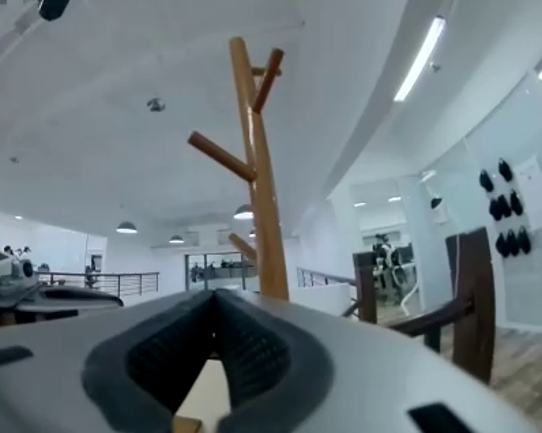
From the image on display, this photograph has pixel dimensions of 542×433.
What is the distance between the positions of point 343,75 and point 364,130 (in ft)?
1.466

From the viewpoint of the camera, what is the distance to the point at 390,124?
3043mm

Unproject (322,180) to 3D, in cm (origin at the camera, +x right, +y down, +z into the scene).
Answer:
(66.0, -44.8, 265.1)

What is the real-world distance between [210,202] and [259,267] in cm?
567.2

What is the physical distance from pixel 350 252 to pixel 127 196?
17.615ft

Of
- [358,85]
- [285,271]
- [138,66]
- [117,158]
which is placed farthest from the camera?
[117,158]

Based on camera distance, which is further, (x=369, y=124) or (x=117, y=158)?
(x=117, y=158)

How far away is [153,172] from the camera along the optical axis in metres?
3.967

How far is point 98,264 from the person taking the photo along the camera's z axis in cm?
472.7

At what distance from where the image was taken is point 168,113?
101.81 inches

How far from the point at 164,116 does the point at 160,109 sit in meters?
1.094

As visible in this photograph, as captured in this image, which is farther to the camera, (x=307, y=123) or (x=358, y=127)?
(x=307, y=123)

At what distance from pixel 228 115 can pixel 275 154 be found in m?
1.541

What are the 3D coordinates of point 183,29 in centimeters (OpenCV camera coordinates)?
(-82.2, -197.9, 149.1)

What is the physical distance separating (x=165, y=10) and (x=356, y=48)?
71.87 inches

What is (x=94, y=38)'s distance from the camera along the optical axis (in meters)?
1.171

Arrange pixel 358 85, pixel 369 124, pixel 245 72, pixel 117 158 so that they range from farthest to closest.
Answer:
pixel 117 158
pixel 369 124
pixel 358 85
pixel 245 72

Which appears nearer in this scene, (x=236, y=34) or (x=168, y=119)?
(x=236, y=34)

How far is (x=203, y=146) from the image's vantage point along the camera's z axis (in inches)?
8.76

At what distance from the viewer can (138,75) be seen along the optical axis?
1828mm

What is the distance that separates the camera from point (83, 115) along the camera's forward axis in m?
2.054

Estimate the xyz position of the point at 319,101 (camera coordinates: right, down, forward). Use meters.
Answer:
(0.569, -1.206, 2.039)

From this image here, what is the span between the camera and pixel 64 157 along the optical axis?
9.052 ft
